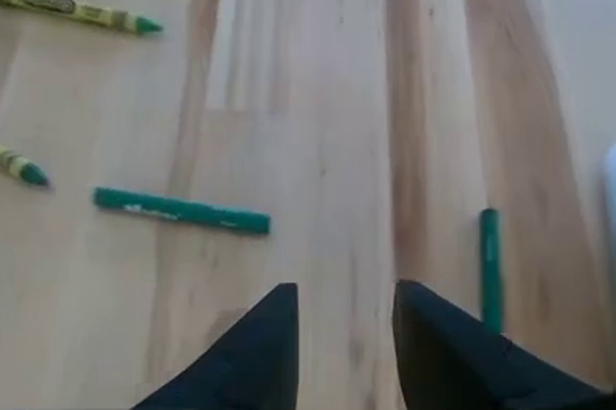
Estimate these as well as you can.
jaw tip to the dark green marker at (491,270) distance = 124 mm.
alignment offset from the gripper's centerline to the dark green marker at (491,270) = 71 mm to the right / 40 mm down.
